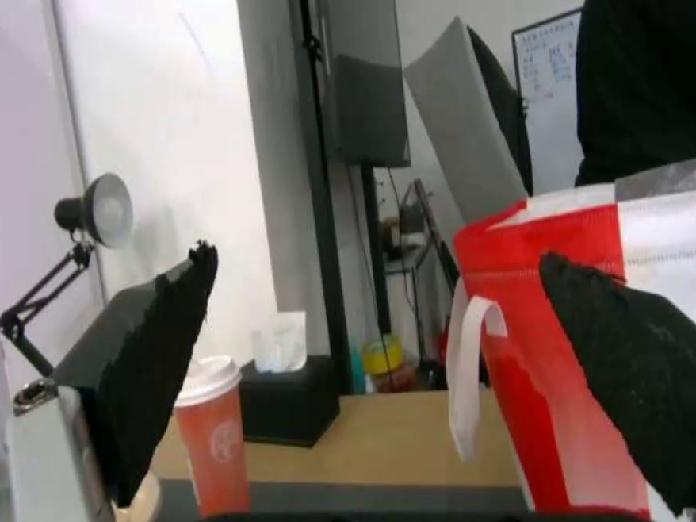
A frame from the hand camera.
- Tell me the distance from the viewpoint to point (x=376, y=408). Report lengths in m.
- Close to 0.793 meters.
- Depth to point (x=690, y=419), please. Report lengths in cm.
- About 7.3 centimeters.
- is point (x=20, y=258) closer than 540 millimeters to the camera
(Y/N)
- N.
